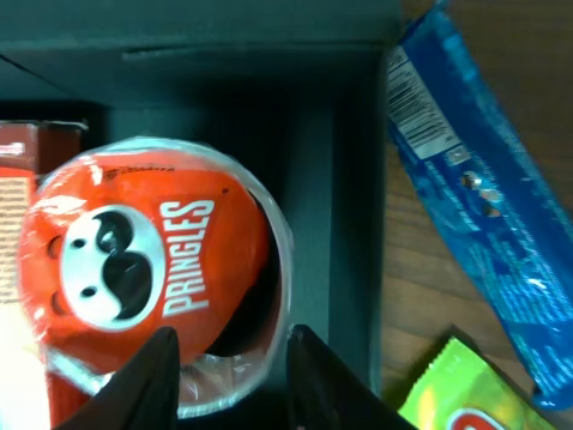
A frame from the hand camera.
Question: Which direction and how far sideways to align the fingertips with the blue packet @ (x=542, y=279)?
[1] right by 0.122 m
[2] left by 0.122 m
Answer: 1

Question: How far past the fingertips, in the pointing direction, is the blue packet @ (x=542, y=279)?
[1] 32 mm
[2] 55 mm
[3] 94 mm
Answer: 2

